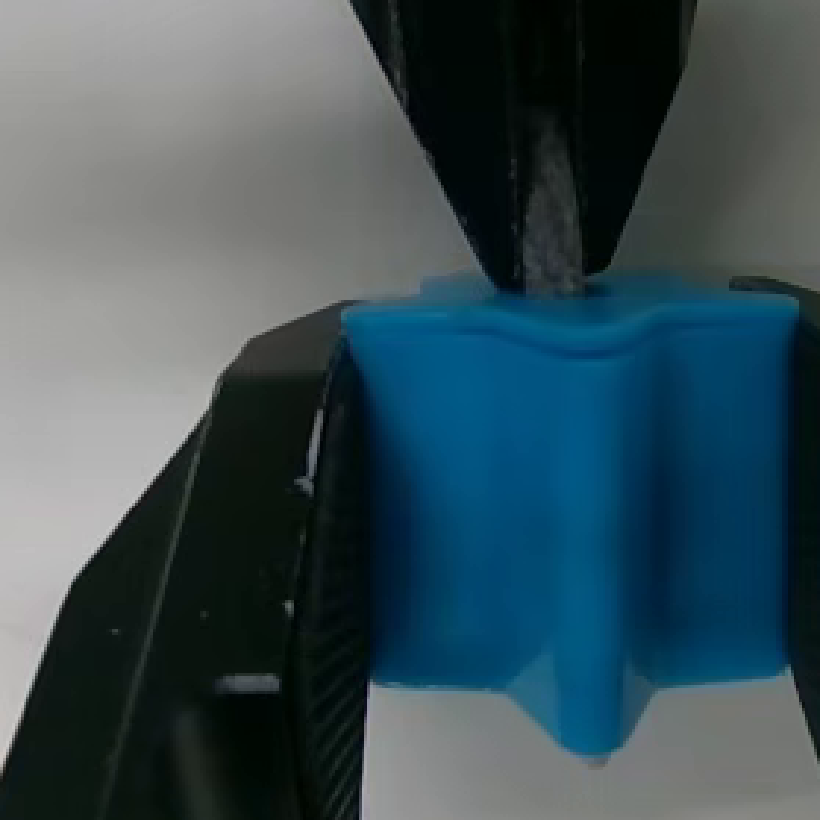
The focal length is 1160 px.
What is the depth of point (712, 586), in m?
0.08
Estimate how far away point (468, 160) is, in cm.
8.4
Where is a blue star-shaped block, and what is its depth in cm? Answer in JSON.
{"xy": [571, 492], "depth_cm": 7.6}
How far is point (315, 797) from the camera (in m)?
0.06
